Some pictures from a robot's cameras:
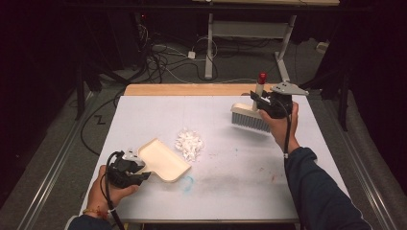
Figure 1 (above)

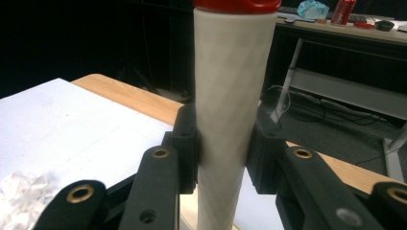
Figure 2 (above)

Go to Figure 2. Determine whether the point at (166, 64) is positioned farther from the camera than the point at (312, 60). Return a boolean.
True
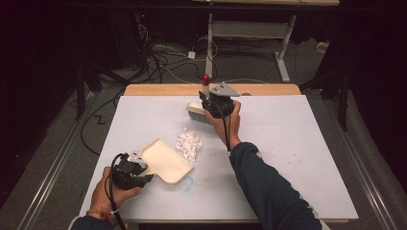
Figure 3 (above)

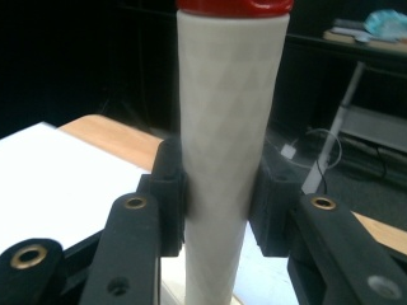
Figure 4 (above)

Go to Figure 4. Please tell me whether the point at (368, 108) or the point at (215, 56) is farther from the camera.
The point at (368, 108)
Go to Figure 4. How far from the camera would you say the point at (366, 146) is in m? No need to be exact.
1.8 m
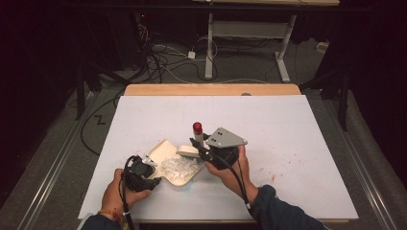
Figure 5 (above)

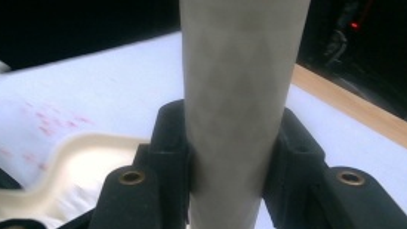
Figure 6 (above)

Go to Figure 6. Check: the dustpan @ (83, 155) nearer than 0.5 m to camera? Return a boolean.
True
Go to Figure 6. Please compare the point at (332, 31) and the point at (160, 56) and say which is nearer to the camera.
The point at (160, 56)
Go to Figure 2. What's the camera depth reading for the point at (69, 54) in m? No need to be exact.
1.1 m
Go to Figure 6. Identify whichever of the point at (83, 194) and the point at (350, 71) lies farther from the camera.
The point at (350, 71)
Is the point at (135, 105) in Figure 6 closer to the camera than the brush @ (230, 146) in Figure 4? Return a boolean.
False
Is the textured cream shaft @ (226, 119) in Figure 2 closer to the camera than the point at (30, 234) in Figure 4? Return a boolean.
True
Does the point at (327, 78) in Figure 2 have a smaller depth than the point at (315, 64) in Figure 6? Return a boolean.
True
